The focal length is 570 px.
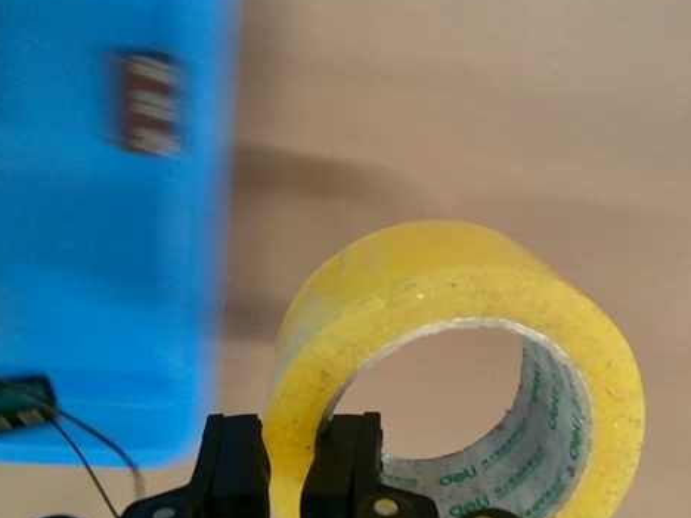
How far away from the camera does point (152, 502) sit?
0.106 metres

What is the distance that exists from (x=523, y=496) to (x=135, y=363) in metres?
0.243

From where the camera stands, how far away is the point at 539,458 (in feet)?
0.566

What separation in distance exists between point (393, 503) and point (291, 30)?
0.218 metres

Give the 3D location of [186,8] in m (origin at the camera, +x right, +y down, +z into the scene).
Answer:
(-0.070, -0.111, 0.247)

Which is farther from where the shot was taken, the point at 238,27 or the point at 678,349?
the point at 678,349

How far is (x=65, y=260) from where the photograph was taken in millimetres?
301

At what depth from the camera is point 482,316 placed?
0.134 metres

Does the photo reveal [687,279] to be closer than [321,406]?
No

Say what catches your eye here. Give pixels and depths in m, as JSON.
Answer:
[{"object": "blue tray", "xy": [28, 225], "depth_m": 0.290}]

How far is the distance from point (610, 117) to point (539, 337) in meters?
0.202

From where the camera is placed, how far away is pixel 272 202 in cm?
29.7

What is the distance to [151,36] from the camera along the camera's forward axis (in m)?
0.252

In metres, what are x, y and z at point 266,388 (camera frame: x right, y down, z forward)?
(-0.049, 0.081, 0.355)

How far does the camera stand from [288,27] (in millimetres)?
258

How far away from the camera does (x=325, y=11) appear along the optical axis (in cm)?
25.6

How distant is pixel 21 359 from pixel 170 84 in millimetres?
197

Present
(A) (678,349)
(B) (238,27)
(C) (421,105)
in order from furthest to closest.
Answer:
(A) (678,349) > (C) (421,105) > (B) (238,27)
